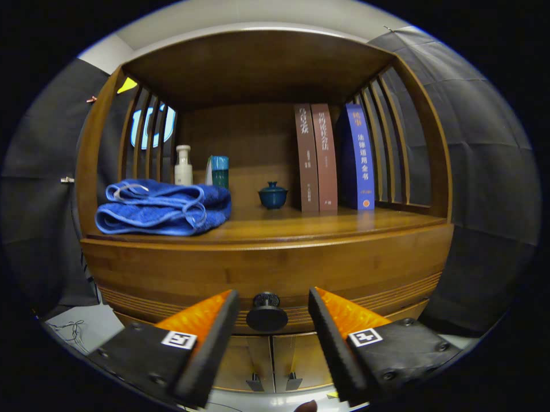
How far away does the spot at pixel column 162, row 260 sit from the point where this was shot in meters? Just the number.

0.159

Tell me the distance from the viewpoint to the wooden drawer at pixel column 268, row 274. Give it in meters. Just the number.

0.166

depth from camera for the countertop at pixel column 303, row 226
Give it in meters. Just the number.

0.230

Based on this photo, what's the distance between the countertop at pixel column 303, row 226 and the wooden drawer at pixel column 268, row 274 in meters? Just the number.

0.089

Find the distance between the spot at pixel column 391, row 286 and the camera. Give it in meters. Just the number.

0.181

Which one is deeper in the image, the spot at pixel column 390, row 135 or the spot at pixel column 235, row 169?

spot at pixel column 235, row 169

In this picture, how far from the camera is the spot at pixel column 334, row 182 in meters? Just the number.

0.362

